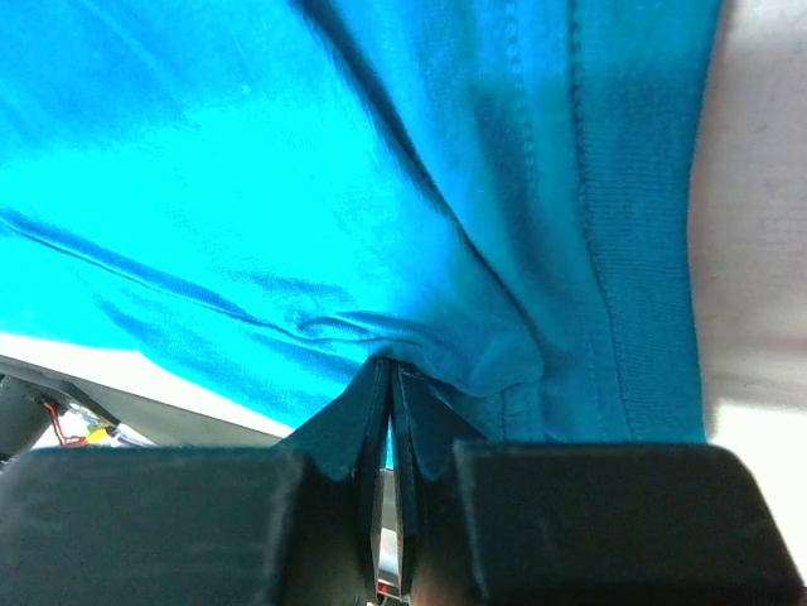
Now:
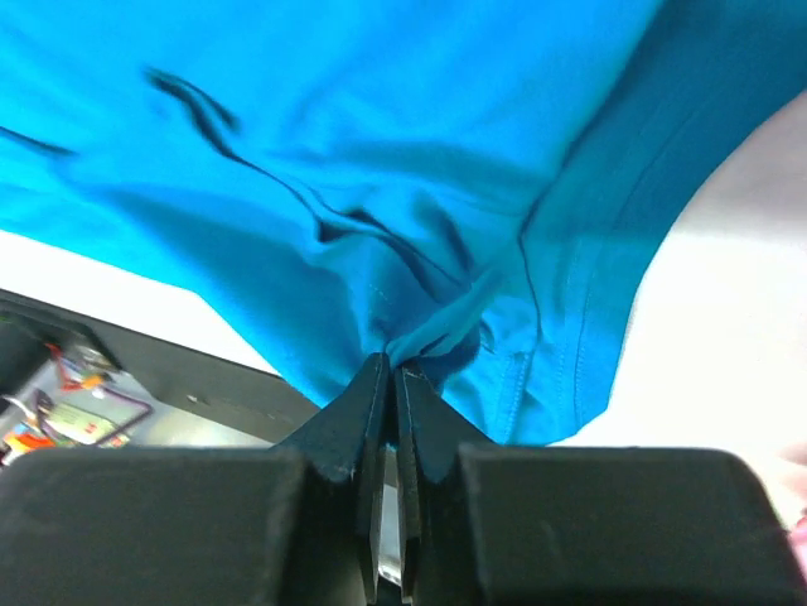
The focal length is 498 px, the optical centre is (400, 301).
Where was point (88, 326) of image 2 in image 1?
[74, 384]
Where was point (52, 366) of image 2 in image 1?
[50, 426]
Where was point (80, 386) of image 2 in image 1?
[84, 441]
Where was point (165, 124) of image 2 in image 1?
out of view
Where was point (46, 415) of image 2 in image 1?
hidden
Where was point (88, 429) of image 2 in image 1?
hidden
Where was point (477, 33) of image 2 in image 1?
out of view
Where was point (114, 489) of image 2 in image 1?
on the gripper
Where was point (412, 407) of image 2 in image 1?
on the gripper
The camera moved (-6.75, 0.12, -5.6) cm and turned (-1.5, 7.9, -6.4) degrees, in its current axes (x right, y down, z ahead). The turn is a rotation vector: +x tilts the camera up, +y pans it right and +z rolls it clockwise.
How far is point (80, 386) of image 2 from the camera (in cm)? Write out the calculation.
Same point in image 1: (84, 441)
Lens distortion: small
With the camera's turn undone = (84, 441) rotated by (1.5, -7.9, 6.4) degrees = (-35, 398)
Disparity in x = -35 - 80 = -115 px
Pixels from centre = -35 - 400 = -435 px
Depth = (focal length * move right - pixels from centre * move ahead) / disparity = (498 * (-6.75) - (-435) * (-5.6)) / (-115) = (-3361.5 - 2436) / (-115) = -5797.5 / (-115) = 50.4 cm
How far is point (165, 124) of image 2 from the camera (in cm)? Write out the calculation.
Same point in image 1: out of view, so can't triangulate
Depth ≈ 17.9 cm
